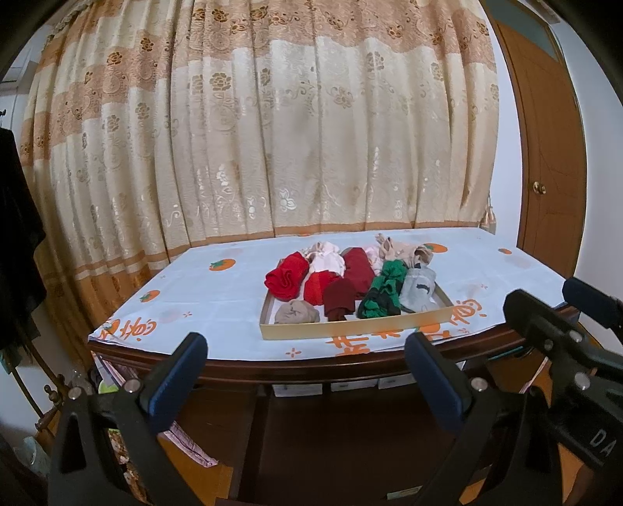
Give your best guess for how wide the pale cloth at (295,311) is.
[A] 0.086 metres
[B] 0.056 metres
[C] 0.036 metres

C

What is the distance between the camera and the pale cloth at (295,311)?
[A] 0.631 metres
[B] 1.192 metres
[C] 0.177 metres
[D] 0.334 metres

D

